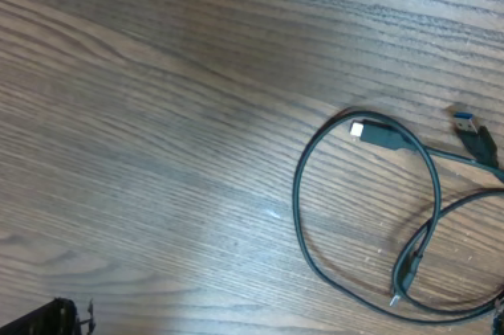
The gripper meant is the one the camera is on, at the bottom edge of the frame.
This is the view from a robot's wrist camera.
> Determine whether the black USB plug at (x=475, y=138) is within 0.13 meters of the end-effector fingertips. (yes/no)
no
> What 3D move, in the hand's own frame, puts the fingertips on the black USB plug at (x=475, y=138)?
0.111 meters to the right, 0.024 meters down, 0.174 meters forward
